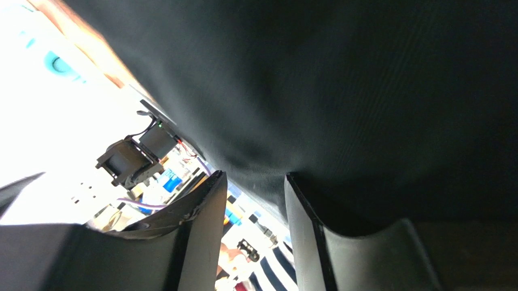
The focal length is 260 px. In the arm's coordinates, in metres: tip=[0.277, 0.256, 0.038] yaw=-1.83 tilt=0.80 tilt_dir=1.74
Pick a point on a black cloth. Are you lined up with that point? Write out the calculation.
Black cloth: at (341, 78)
Spot straight below the gripper: (265, 163)
Error right in the picture ~ 0.015 m
Error up in the picture ~ 0.077 m
Picture right, in the arm's axes = (cos(yaw), sin(yaw)) = (cos(-1.83), sin(-1.83)) = (-0.256, -0.967)
Picture up, in the arm's axes = (-sin(yaw), cos(yaw)) = (0.967, -0.256)
Move = error right * picture right + error up * picture up = 0.015 * (-0.256, -0.967) + 0.077 * (0.967, -0.256) = (0.071, -0.034) m
New position = tip + move = (0.277, 0.256) + (0.071, -0.034) = (0.348, 0.222) m
Distance to move = sqrt(0.071**2 + (-0.034)**2) = 0.079 m
Lined up (within 0.02 m)? 0.079 >= 0.02, so no
